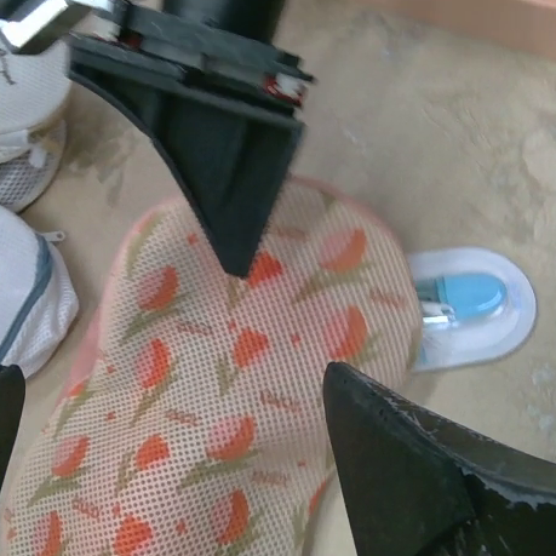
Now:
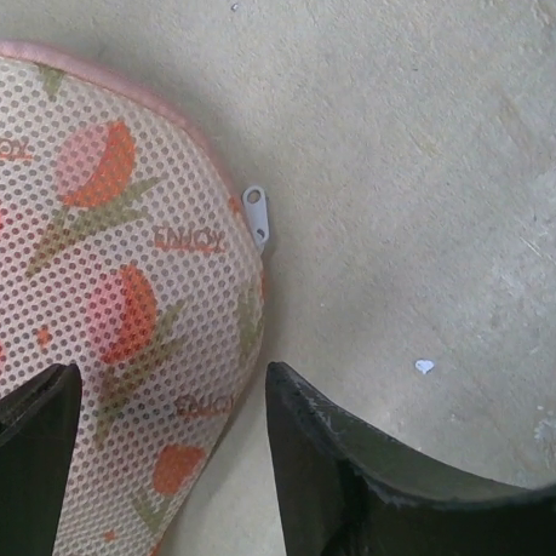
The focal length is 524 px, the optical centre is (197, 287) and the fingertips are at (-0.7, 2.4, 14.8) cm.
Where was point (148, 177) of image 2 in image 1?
[370, 261]
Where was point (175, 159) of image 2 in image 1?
[386, 254]
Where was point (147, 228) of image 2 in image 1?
[365, 287]
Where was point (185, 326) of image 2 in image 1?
[380, 344]
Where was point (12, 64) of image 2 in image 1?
[309, 190]
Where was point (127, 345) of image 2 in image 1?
[345, 350]
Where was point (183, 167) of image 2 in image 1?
[390, 259]
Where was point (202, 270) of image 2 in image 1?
[394, 316]
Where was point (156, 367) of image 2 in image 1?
[361, 364]
